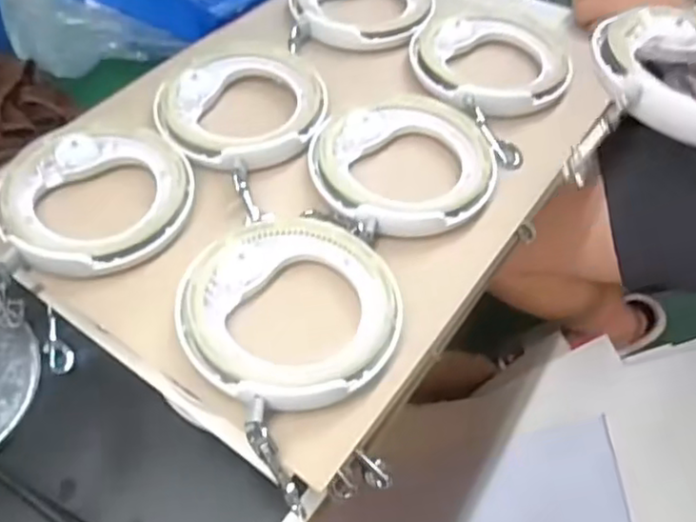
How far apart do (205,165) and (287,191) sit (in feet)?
0.207

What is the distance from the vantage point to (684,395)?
0.777 metres

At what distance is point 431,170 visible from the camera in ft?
1.624

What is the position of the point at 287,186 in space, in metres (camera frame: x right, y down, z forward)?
(-0.045, -0.055, 0.480)

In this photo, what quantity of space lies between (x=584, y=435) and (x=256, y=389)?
24.41 inches

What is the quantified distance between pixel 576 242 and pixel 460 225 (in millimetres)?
369

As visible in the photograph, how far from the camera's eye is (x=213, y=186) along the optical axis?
47.1 cm

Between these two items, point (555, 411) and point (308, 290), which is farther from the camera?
point (555, 411)

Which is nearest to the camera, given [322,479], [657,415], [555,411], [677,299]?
[322,479]

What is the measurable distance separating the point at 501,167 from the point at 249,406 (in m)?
0.270

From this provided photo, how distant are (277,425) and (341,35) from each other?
0.359 meters

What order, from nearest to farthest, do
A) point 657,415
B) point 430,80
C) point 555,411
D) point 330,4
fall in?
point 430,80 < point 330,4 < point 657,415 < point 555,411

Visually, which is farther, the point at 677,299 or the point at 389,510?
the point at 677,299

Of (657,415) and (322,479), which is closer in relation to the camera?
(322,479)

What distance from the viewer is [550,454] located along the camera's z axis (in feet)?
2.821

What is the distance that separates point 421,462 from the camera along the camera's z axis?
0.925 metres

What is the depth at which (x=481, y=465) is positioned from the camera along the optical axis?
0.904m

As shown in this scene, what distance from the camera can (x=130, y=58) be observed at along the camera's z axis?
26.67 inches

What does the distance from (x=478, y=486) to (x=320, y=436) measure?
602 millimetres

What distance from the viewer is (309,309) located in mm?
429

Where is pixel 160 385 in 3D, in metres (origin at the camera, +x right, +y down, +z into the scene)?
(-0.117, 0.077, 0.400)

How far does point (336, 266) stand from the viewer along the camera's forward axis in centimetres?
42.5

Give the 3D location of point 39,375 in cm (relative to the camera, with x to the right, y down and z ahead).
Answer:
(-20.9, 7.8, 43.2)
